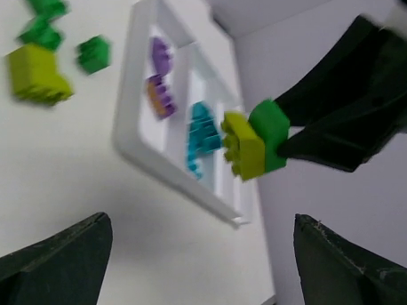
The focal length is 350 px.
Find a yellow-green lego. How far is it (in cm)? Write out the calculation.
Location: (39, 73)
Edge pixels: (11, 90), (57, 66)
Size in pixels = √((57 − 11)² + (90 − 66)²) = 52 px
Real size ≈ 4.8 cm
Depth = focal length × real size / size in pixels = 350 × 4.8 / 52 = 32.3 cm
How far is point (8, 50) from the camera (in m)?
0.33
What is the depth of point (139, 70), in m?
0.46
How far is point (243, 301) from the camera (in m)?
0.68
